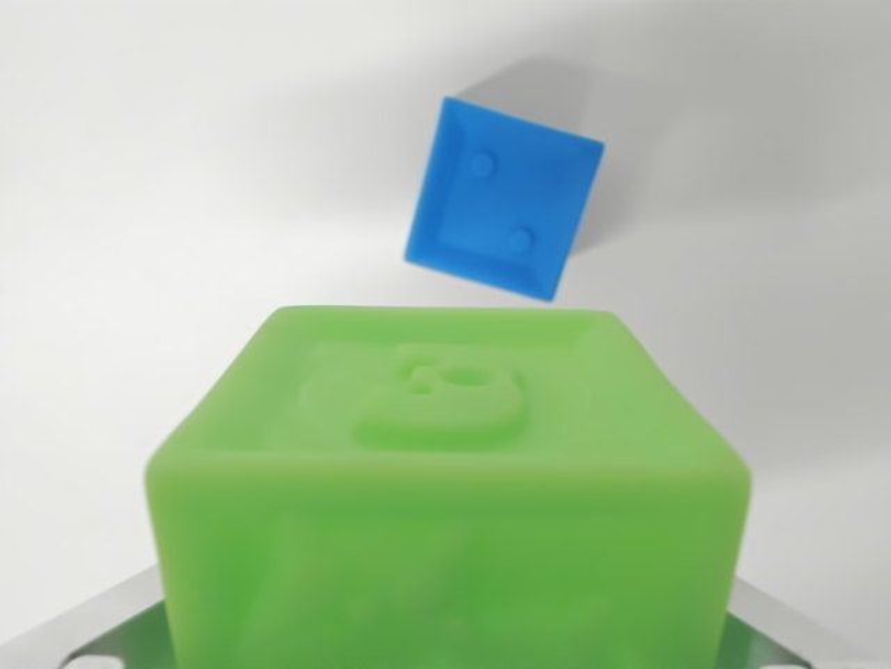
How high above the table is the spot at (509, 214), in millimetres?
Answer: It's 49 millimetres up.
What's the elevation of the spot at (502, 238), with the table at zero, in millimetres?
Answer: It's 50 millimetres up.
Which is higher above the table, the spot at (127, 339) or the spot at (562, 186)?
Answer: It's the spot at (562, 186).
